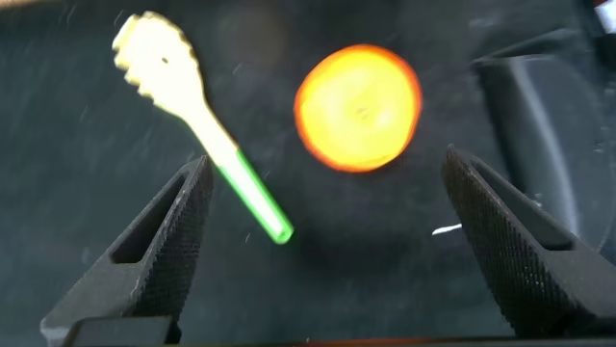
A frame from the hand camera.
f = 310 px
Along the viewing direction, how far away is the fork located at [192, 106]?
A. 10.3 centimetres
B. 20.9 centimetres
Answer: B.
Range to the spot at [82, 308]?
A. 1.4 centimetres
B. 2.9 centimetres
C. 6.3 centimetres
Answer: C.
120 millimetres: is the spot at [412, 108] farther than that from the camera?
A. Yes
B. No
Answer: A.
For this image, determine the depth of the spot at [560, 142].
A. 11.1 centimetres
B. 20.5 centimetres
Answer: B.
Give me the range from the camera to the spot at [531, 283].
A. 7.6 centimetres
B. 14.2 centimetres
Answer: A.
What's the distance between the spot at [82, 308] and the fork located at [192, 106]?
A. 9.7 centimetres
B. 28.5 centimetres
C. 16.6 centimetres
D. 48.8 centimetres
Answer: C.
